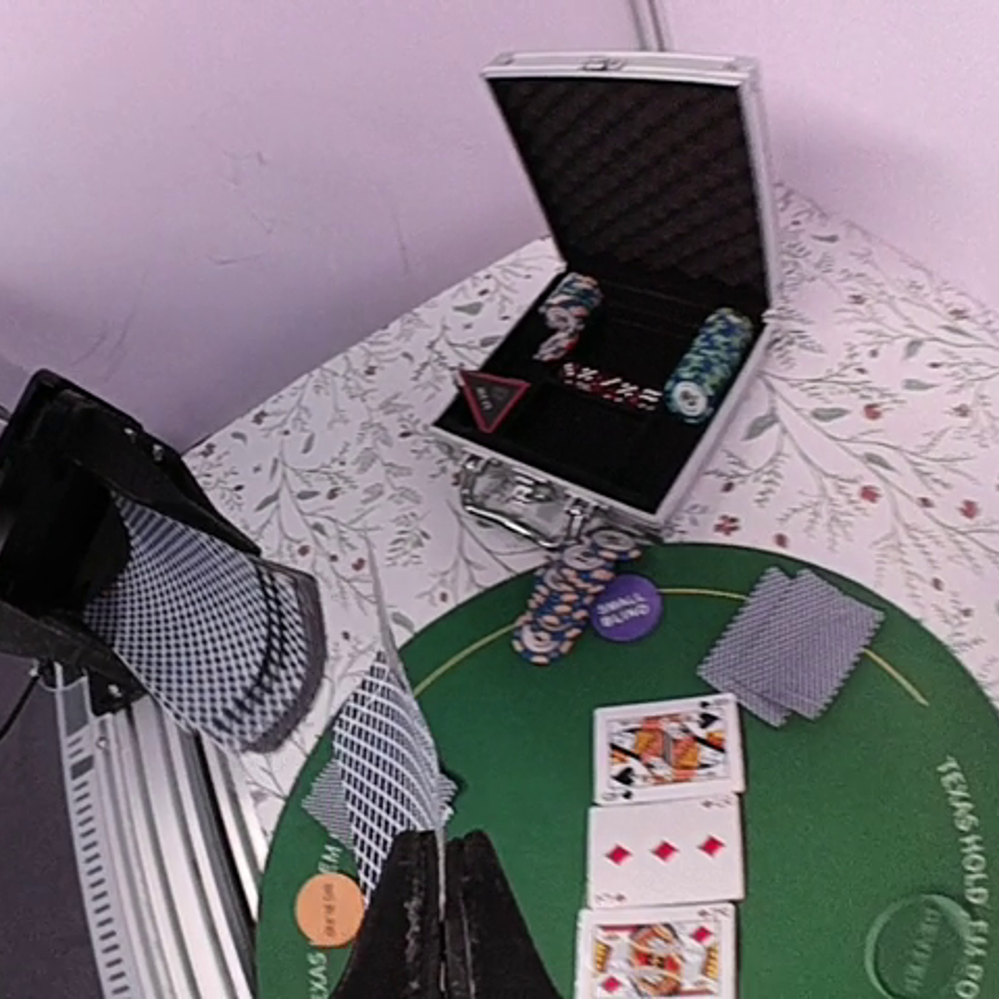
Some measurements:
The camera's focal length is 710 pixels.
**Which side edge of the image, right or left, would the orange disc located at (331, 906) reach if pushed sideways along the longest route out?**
right

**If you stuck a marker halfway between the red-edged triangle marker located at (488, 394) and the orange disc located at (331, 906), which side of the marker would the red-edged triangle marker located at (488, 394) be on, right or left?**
right

